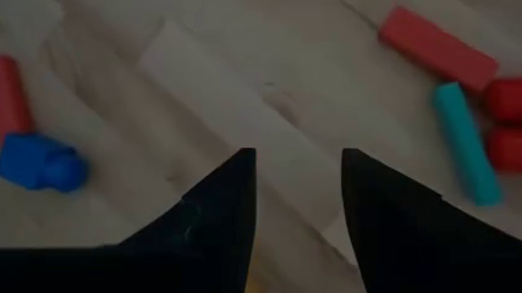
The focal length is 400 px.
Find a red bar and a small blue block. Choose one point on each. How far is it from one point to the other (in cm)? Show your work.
Red bar: at (0, 77), depth ≈ 32.0 cm
Small blue block: at (476, 172), depth ≈ 23.8 cm
Difference in the image plane ≈ 34.7 cm
Depth difference = 32.0 − 23.8 = 8.2 cm
Distance = √(difference in the image plane² + depth difference²) = √(34.7² + 8.2²) = 35.7 cm
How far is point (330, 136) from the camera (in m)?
0.28
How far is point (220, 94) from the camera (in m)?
0.30
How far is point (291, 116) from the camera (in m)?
0.29
